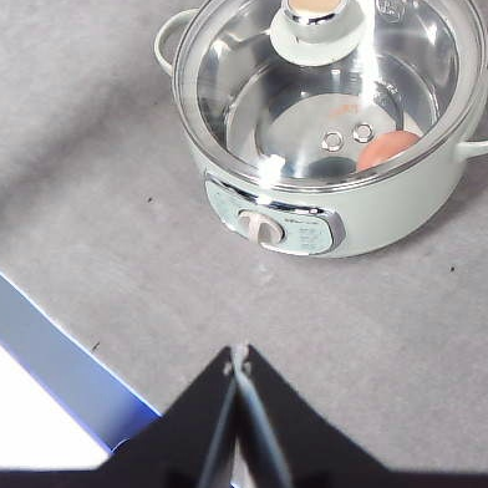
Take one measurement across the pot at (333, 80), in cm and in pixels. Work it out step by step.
Actual size ~ 23.4 cm
Edge pixels: (202, 175), (478, 14)
Size in pixels = sqrt((478 - 202)**2 + (175 - 14)**2) = 320 px
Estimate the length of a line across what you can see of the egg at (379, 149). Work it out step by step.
Actual size ~ 4.6 cm
Edge pixels: (358, 162), (411, 132)
Size in pixels = sqrt((411 - 358)**2 + (162 - 132)**2) = 61 px
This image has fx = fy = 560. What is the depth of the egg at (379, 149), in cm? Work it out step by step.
Depth = focal length * actual size / size in pixels = 560 * 4.6 / 61 = 42.2 cm
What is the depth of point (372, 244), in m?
0.462
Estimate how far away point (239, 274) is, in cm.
52.3
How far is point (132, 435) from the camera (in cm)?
48.3
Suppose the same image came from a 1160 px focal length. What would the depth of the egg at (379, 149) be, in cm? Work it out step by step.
Depth = focal length * actual size / size in pixels = 1160 * 4.6 / 61 = 87.5 cm
